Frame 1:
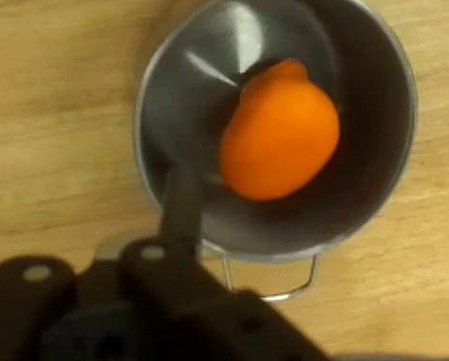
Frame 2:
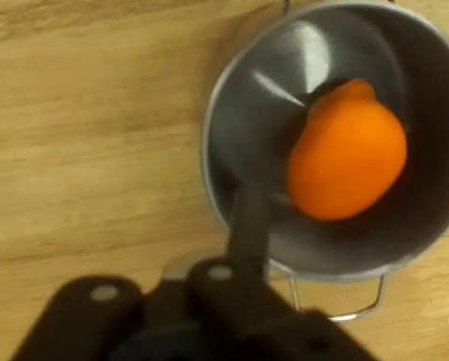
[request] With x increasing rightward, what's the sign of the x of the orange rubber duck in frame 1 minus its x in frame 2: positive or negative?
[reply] Negative
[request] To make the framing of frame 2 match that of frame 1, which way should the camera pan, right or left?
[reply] Right
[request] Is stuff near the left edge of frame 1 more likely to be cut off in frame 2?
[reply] No
